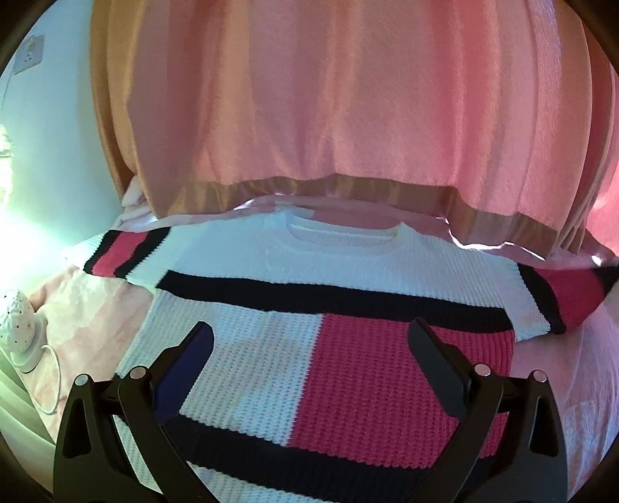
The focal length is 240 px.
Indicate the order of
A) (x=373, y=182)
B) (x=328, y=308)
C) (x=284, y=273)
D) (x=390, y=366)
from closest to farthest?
(x=390, y=366) < (x=328, y=308) < (x=284, y=273) < (x=373, y=182)

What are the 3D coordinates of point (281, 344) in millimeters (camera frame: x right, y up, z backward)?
(-28, -98, -244)

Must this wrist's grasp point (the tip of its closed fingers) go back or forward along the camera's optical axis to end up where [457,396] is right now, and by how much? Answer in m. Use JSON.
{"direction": "back", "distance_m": 0.072}

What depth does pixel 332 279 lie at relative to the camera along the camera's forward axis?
1.044ft

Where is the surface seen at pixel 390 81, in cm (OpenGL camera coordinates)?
(13.0, 26.9, -28.5)

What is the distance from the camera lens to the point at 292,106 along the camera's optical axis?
340mm

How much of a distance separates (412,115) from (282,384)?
0.42 meters

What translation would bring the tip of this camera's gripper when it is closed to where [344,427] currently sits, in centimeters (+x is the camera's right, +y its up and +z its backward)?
(3.3, -12.1, -3.9)

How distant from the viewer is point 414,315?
26.2 centimetres

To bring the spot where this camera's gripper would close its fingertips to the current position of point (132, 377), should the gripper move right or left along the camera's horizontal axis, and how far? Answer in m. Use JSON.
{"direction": "left", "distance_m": 0.063}

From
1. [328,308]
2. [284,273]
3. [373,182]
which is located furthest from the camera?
[373,182]

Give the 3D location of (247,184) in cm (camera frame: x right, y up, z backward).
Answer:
(-11.8, 13.5, -44.5)

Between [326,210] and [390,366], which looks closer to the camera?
[390,366]

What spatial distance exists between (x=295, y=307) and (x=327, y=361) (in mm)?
81

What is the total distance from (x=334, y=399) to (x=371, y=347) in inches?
2.82

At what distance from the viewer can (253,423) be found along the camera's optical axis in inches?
6.86

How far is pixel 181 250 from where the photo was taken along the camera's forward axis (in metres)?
0.37

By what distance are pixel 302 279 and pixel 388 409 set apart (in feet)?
0.65

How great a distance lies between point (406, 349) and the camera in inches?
9.00

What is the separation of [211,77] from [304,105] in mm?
176

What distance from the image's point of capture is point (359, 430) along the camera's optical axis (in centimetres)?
16.6

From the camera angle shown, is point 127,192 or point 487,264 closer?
point 487,264

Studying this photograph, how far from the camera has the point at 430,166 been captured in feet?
1.21

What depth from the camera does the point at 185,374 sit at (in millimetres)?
78

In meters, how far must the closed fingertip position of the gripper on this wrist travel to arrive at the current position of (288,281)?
0.19

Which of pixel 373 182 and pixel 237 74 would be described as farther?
pixel 373 182

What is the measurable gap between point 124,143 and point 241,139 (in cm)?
29.7
